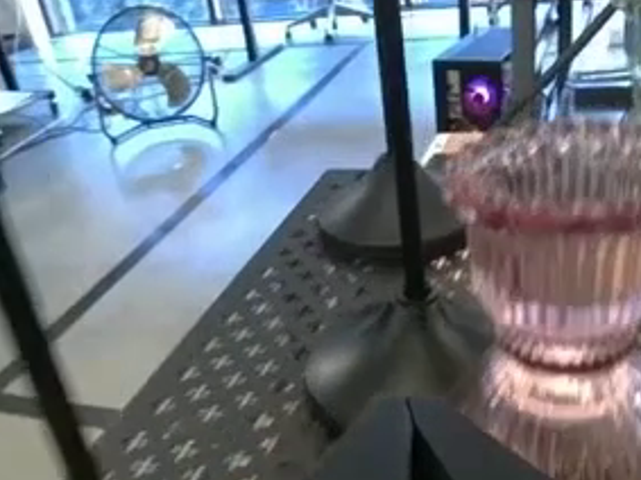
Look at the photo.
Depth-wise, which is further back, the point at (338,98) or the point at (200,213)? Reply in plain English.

It's the point at (338,98).

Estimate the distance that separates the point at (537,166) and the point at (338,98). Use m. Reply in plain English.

Looks like 3.93 m.

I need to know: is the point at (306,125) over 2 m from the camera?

yes

